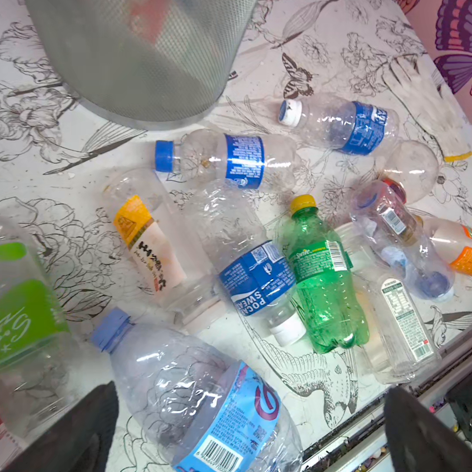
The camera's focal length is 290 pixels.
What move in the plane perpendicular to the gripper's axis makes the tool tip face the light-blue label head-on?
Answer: left by 12 mm / down by 148 mm
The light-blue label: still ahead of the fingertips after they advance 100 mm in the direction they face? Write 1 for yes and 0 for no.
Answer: 0
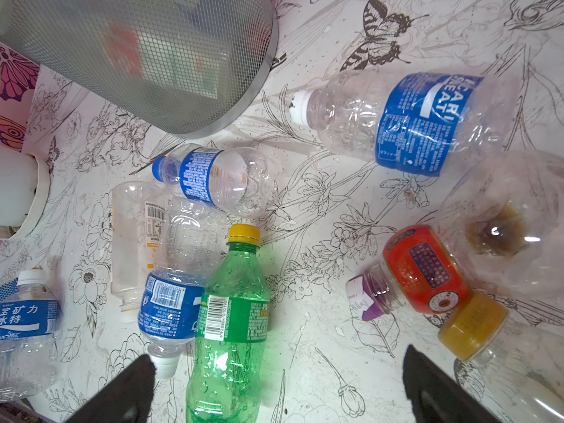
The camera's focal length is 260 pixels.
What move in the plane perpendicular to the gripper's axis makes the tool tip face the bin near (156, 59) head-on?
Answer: left by 109 mm / up by 107 mm
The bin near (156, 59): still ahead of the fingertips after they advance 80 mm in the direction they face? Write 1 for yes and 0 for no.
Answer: 1
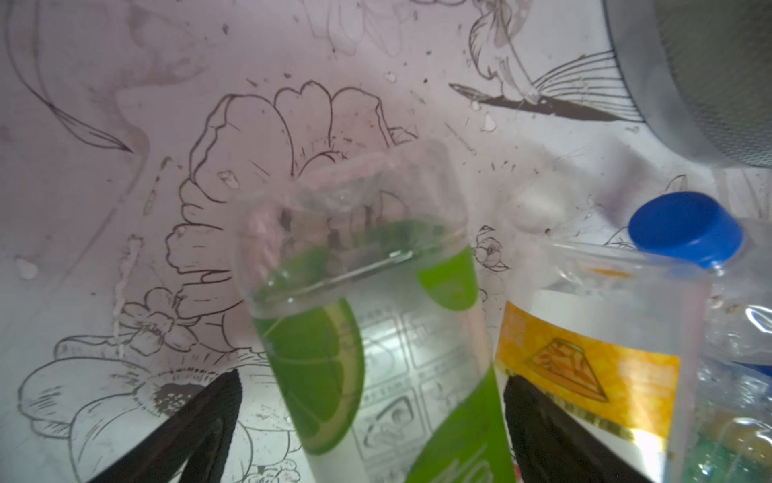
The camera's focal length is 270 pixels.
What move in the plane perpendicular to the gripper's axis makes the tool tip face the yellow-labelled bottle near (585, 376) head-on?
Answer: right by 72 mm / up by 7 mm
